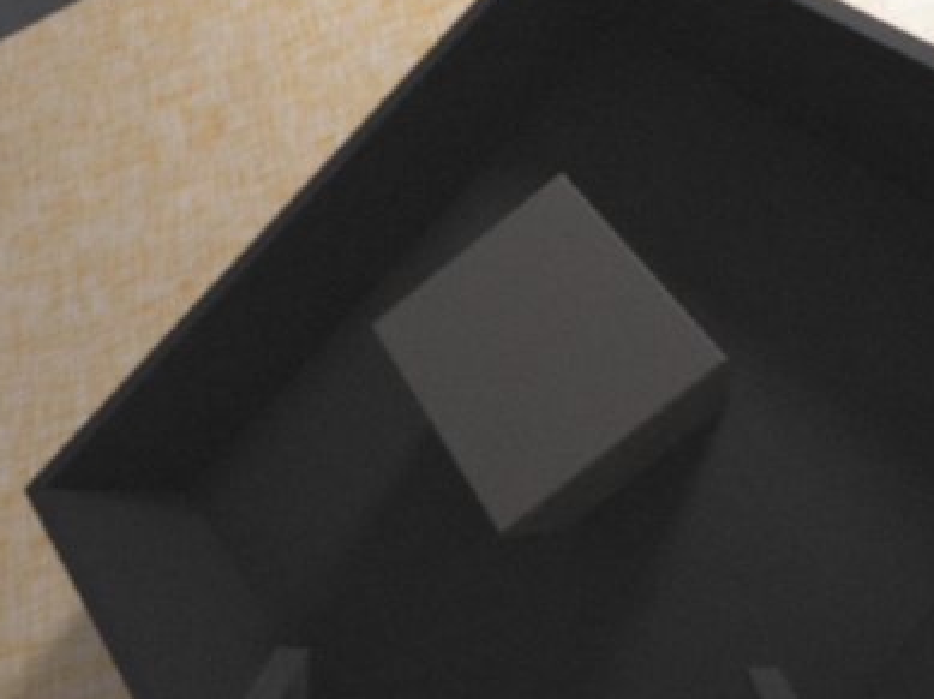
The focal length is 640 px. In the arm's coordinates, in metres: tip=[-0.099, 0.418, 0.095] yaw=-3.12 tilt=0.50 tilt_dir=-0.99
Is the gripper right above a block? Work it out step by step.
Block: pixel (553, 363)
Going straight down, the gripper lands at: (617, 606)
Offset right in the image: about -0.005 m
Offset up in the image: about 0.056 m
Image right, in the arm's axes = (cos(yaw), sin(yaw)) = (cos(-3.12), sin(-3.12)) = (-1.000, -0.022)
Image up, in the arm's axes = (-sin(yaw), cos(yaw)) = (0.022, -1.000)
Move = offset right * image right + offset up * image up = -0.005 * (-1.000, -0.022) + 0.056 * (0.022, -1.000) = (0.006, -0.056) m
Goal = tip + move = (-0.099, 0.418) + (0.006, -0.056) = (-0.093, 0.362) m
Length of the move = sqrt(0.006^2 + (-0.056)^2) = 0.056 m
Lined up (within 0.02 m)? 0.056 >= 0.02, so no
